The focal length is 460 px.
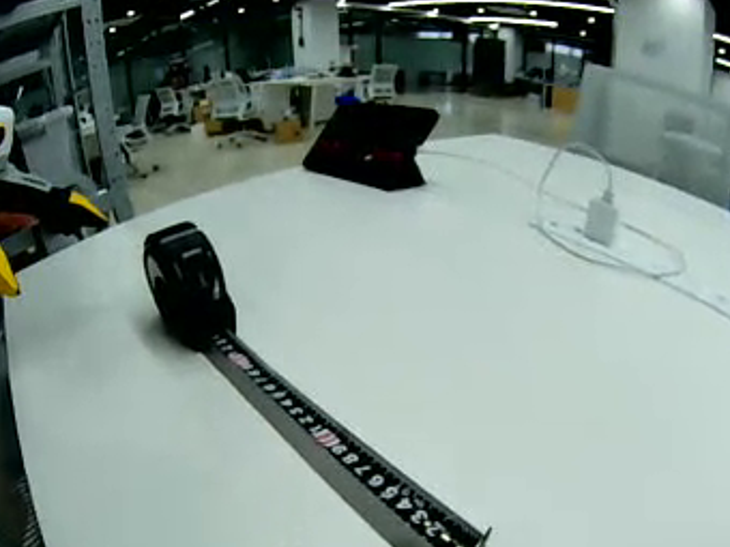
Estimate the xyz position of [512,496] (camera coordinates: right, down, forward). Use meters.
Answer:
(0.079, 0.114, 0.208)

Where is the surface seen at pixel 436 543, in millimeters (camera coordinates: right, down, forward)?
(33, 118, 173)

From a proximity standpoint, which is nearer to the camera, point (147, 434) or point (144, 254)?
point (147, 434)

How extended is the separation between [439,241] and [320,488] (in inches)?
12.40

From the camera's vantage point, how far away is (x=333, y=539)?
0.615ft

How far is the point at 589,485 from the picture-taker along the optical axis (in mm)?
210

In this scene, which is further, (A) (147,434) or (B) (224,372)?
(B) (224,372)

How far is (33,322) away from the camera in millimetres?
380

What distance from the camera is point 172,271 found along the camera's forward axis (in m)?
0.306

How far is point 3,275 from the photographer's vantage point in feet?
0.778

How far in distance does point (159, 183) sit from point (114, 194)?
2.366 meters

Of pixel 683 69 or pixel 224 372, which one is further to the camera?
pixel 683 69

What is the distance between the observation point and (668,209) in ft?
2.206

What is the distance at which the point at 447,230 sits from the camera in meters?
0.504

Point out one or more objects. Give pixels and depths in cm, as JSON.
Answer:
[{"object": "blade", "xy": [336, 449], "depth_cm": 22.6}, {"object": "case", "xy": [185, 277], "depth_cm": 30.5}]

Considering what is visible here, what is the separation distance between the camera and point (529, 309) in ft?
1.197

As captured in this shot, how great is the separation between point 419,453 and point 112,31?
6350mm

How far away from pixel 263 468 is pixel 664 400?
27.9 centimetres
